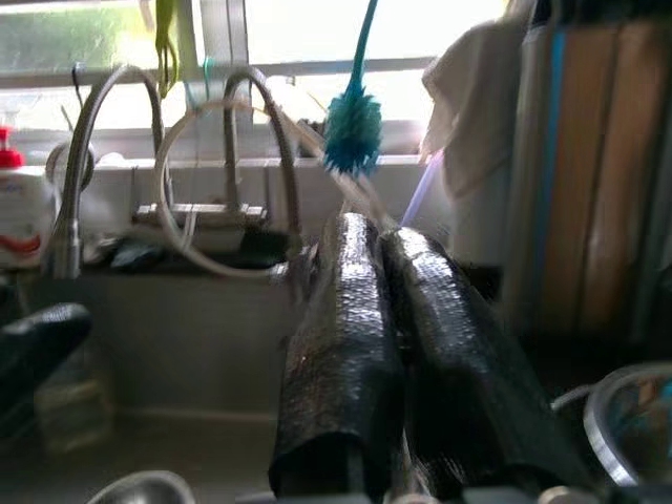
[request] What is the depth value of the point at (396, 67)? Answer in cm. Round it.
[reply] approx. 54 centimeters
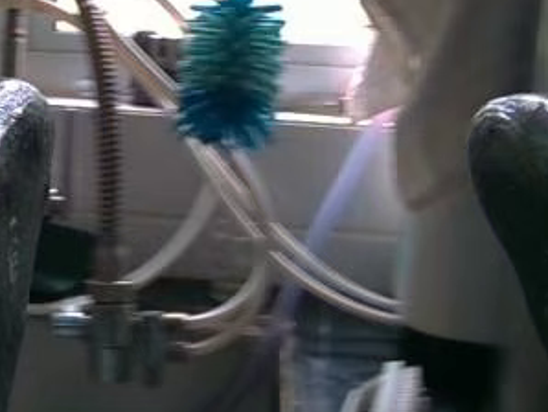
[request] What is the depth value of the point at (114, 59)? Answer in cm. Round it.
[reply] approx. 41 centimeters
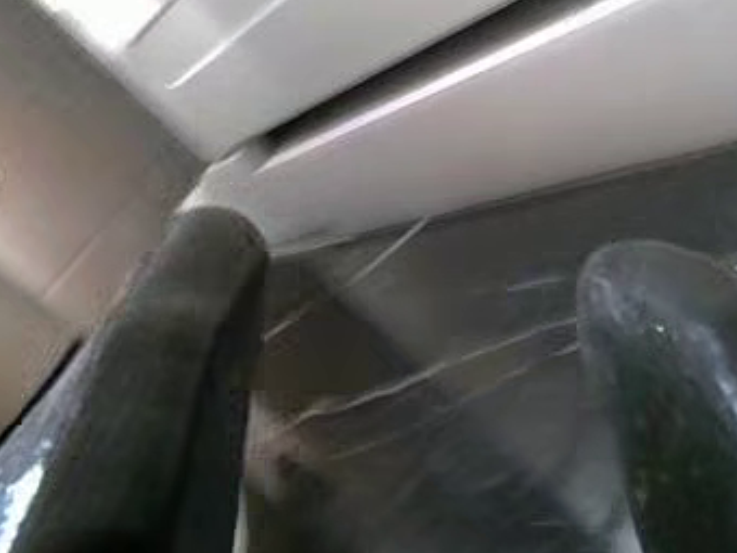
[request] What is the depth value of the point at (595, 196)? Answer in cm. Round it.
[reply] approx. 25 centimeters
